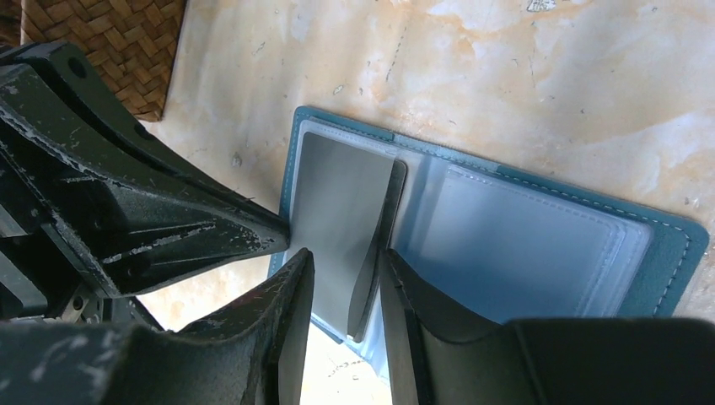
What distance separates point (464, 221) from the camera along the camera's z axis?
0.444ft

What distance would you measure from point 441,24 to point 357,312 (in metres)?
0.13

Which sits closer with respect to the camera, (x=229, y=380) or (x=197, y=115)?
(x=229, y=380)

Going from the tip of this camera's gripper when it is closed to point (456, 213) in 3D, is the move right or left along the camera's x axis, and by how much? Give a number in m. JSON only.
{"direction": "right", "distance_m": 0.041}

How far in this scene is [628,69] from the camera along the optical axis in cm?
10.4

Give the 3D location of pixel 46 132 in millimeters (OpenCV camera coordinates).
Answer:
(-105, -24, 121)

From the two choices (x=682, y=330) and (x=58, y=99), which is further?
(x=58, y=99)

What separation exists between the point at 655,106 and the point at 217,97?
212 millimetres

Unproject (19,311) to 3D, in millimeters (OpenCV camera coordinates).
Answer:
(-139, 44, 148)

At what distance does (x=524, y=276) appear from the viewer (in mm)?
122

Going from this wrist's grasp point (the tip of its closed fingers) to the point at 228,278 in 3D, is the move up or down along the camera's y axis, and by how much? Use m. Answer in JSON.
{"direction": "down", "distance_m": 0.026}

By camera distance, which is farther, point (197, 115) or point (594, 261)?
point (197, 115)

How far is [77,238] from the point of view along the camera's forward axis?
14.4cm

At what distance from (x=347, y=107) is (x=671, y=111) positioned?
0.11m

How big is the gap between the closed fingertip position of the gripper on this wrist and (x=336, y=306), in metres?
0.04

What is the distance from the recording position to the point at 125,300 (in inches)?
13.15

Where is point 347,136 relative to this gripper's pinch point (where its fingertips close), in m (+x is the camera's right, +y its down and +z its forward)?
(0.000, -0.051, 0.012)

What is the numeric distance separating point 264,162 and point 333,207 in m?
0.06

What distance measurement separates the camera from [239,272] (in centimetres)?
22.7

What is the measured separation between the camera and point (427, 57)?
0.458 feet

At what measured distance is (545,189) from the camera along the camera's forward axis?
0.12m

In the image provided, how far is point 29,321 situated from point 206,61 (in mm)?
163

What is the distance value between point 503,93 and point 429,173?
38 millimetres

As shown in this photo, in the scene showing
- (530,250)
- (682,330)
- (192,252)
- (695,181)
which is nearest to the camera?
(682,330)

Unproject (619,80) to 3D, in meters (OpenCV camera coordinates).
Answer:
(0.076, -0.036, 0.105)

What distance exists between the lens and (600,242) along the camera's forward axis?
0.11m

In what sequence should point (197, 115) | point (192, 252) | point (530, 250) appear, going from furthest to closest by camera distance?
point (197, 115)
point (192, 252)
point (530, 250)
